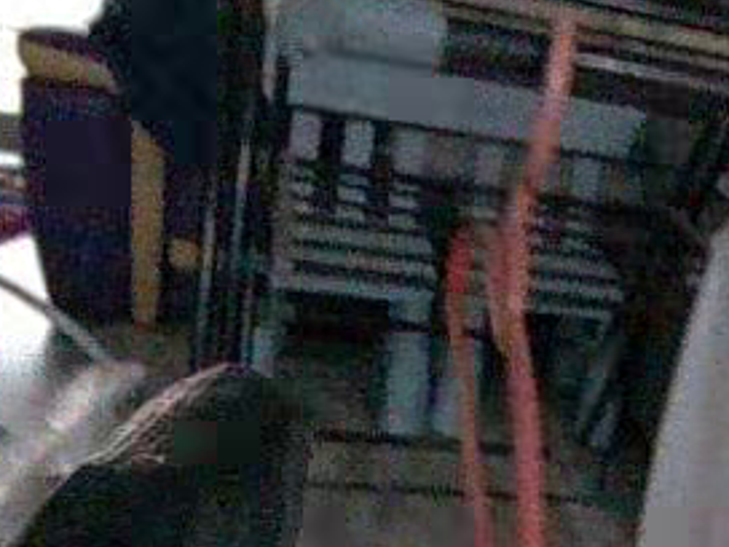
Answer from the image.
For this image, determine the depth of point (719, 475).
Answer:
roughly 0.524 m
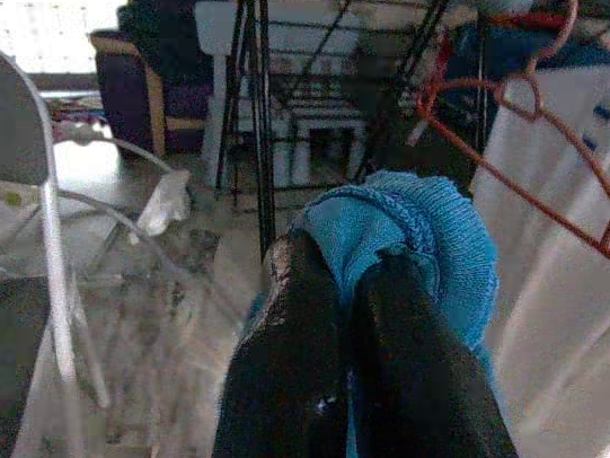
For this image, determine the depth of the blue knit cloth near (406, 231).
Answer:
roughly 0.085 m
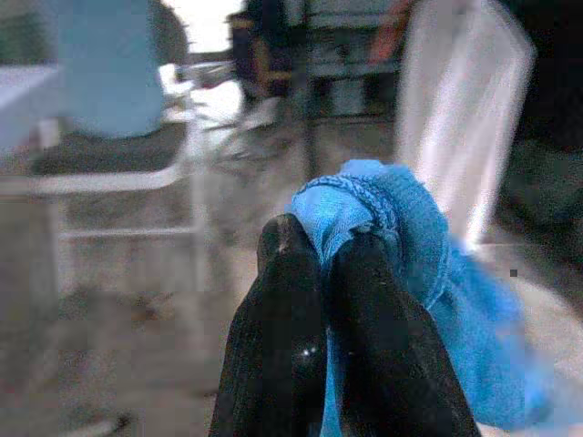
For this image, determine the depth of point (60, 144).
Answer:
roughly 0.931 m
